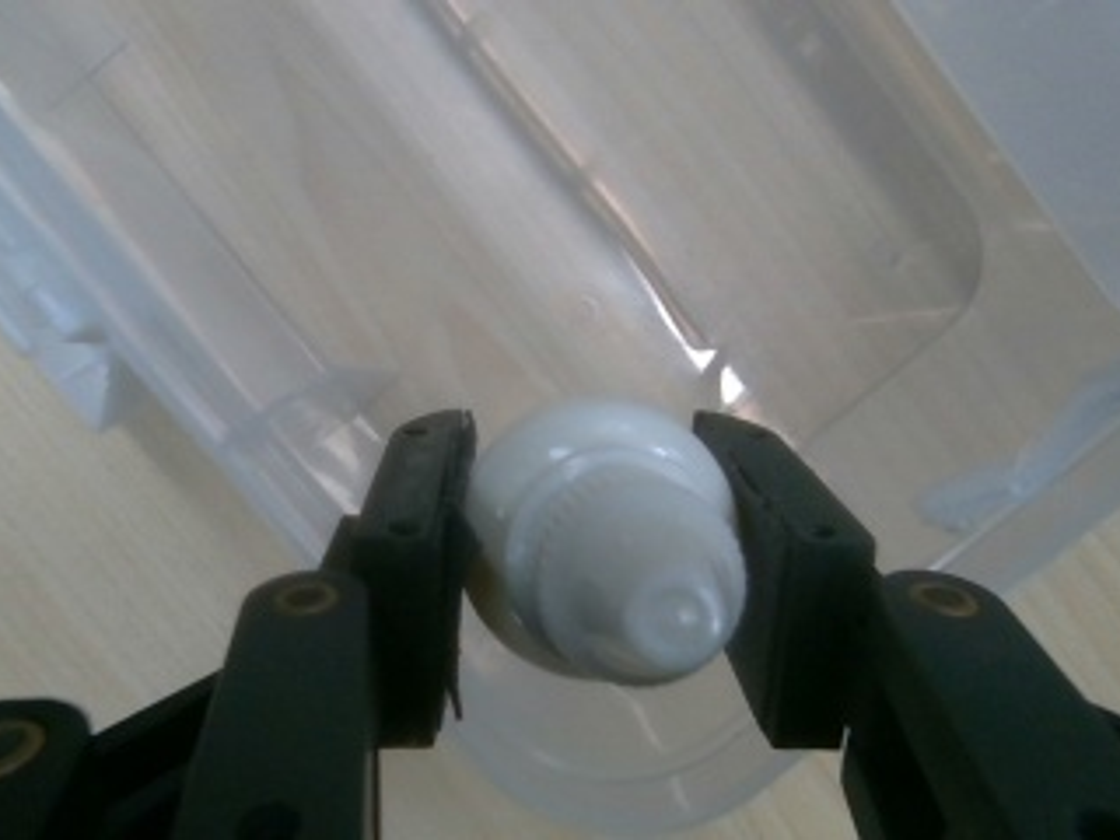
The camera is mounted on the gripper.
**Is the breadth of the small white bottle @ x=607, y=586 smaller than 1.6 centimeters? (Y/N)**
N.

